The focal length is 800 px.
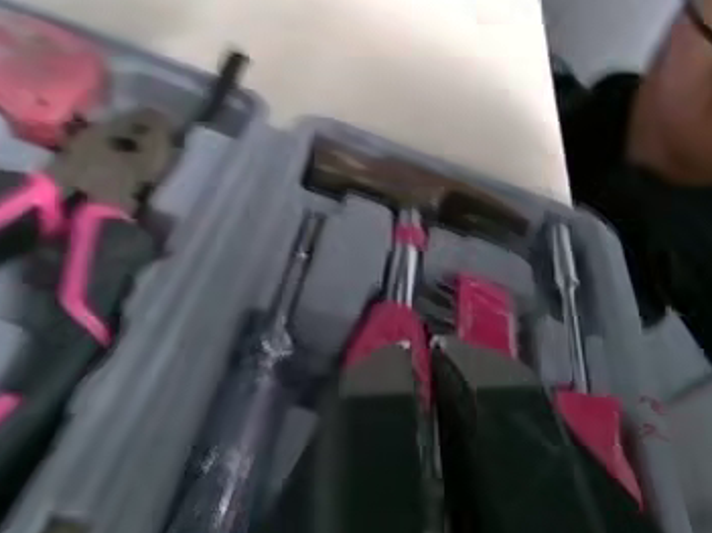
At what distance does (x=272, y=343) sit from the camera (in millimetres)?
196

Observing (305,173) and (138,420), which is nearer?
(138,420)

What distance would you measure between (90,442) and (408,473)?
10.4 centimetres

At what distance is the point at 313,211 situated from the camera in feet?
0.809

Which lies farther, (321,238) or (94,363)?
(321,238)

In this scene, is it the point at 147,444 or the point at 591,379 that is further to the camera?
the point at 591,379

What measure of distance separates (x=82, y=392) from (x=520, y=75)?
15.16 inches

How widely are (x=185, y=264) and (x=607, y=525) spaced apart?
15.4cm

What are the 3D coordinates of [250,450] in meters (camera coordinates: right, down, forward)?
(-0.022, 0.040, 0.171)

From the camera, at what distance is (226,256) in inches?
8.33

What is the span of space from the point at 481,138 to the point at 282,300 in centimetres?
20.5

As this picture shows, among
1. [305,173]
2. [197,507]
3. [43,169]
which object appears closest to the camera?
[197,507]

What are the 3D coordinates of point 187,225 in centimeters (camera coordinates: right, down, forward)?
(-4.5, -1.1, 21.4)

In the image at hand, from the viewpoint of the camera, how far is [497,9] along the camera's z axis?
23.95 inches

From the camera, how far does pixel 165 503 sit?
15.0 centimetres

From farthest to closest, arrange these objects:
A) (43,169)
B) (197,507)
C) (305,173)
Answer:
(305,173), (43,169), (197,507)

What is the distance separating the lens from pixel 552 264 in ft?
0.860

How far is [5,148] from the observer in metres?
0.214

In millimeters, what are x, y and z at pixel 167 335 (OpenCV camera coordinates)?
(-43, 16, 181)

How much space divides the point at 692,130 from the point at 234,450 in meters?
0.779

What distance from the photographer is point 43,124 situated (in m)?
0.224

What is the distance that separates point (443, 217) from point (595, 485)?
209 millimetres

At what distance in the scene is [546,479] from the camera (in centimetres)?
6.5
